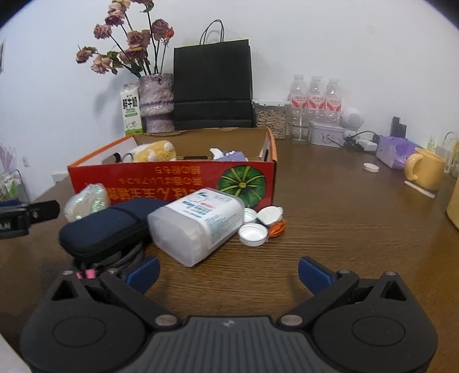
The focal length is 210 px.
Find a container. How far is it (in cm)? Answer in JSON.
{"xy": [198, 224], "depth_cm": 18.5}
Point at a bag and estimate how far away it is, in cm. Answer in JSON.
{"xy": [85, 200], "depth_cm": 22.1}
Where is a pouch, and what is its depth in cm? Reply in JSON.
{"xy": [106, 226], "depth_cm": 17.7}
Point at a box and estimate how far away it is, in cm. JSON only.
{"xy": [171, 183], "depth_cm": 26.3}
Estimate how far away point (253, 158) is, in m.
0.462
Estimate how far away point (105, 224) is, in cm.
18.0
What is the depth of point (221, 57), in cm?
53.8
